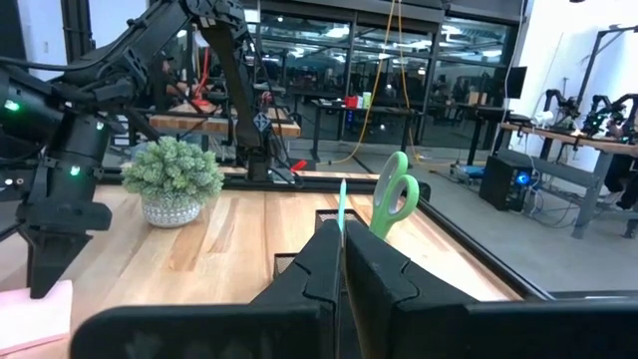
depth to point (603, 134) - 9.3 feet
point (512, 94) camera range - 12.0 feet
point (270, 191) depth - 2.5 feet
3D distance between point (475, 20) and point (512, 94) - 4.3 feet
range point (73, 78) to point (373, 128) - 14.6 feet
